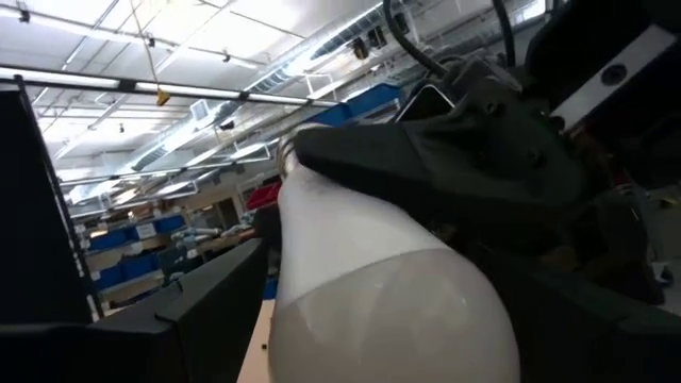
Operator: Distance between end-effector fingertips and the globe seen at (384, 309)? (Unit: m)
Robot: 0.042 m
